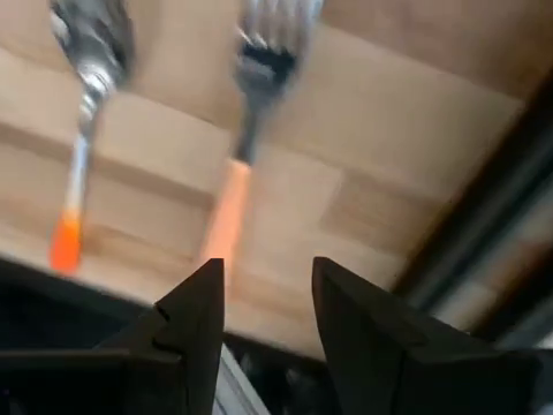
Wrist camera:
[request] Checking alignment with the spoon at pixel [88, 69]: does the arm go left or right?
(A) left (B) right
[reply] A
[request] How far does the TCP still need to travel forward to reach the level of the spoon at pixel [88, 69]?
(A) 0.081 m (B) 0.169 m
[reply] A
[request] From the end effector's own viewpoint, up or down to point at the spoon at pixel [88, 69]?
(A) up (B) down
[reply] A
